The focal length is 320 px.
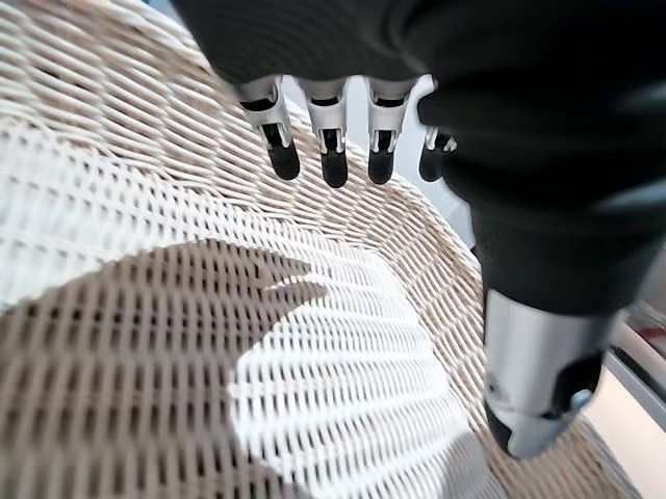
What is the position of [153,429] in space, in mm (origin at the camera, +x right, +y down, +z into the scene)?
(-57, 49, 99)

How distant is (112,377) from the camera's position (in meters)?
0.101

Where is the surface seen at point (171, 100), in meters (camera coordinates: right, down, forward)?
(-0.082, -0.081, 0.158)

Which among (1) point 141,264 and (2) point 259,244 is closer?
(1) point 141,264

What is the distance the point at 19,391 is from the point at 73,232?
6.1 cm

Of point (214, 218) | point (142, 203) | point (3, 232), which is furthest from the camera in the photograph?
point (214, 218)

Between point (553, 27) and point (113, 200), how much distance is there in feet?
0.532

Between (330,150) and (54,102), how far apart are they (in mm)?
121

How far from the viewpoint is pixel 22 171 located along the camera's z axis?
123mm

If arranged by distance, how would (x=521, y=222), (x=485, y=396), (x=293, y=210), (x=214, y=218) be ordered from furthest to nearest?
1. (x=293, y=210)
2. (x=214, y=218)
3. (x=485, y=396)
4. (x=521, y=222)

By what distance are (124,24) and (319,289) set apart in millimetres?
153

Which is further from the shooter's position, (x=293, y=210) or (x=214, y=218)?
(x=293, y=210)

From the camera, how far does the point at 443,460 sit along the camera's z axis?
17.3 centimetres

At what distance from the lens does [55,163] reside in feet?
0.442

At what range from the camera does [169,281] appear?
0.442 feet

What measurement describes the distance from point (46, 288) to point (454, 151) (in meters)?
0.127

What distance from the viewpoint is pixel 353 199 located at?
0.246m

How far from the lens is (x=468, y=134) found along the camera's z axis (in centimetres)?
5.4

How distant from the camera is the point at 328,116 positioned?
120 millimetres

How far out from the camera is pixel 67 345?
0.324 ft

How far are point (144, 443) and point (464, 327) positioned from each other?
205 millimetres

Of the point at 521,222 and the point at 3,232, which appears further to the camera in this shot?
the point at 3,232

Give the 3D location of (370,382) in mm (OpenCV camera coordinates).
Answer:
(17, 62, 175)
